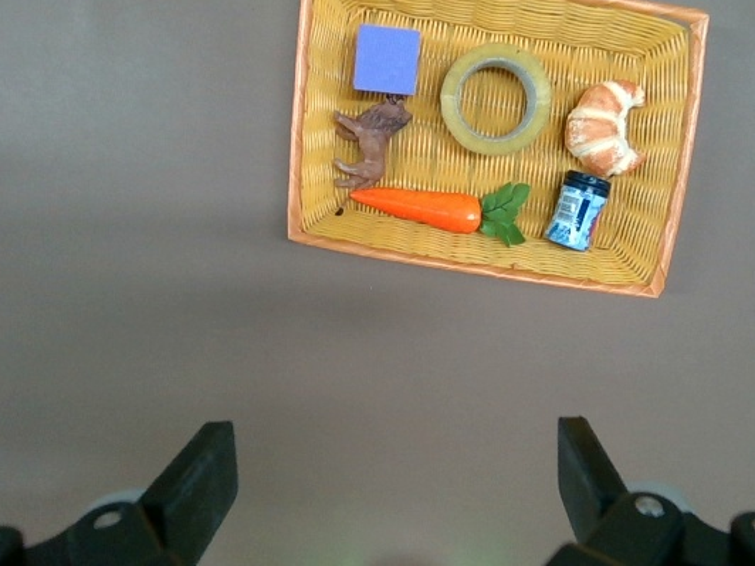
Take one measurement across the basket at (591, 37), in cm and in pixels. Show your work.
True size ≈ 39.7 cm
Opposite edges: (294, 97), (690, 156)
Apparent size = √((690 - 294)² + (156 - 97)²) = 400 px
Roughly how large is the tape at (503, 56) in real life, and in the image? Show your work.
True size ≈ 11.1 cm
Opposite edges: (440, 99), (551, 99)
Apparent size = 551 - 440 = 111 px
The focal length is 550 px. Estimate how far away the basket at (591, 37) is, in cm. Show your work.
Distance from the camera = focal length · true size / apparent size = 550 · 39.7 / 400 = 54.6 cm
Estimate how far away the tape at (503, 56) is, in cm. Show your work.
Distance from the camera = focal length · true size / apparent size = 550 · 11.1 / 111 = 55.0 cm
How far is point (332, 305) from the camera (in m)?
0.63
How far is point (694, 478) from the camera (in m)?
0.66
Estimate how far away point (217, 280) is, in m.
0.63
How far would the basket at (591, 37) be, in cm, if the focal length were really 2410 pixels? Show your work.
Distance from the camera = focal length · true size / apparent size = 2410 · 39.7 / 400 = 239.2 cm
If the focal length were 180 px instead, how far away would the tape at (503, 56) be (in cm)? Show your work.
Distance from the camera = focal length · true size / apparent size = 180 · 11.1 / 111 = 18.0 cm
